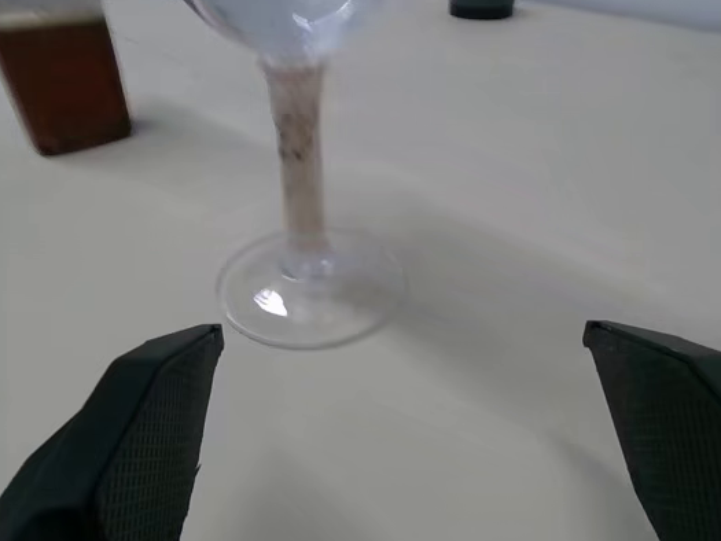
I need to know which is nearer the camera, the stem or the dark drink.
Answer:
The stem
